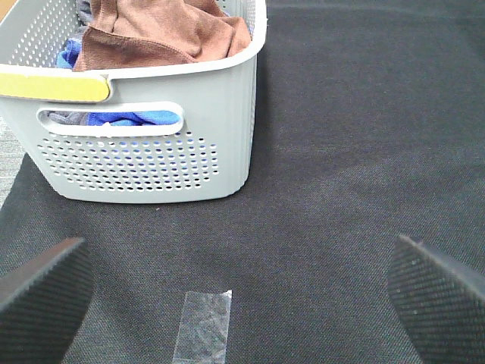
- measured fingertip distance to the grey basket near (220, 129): 22.6 cm
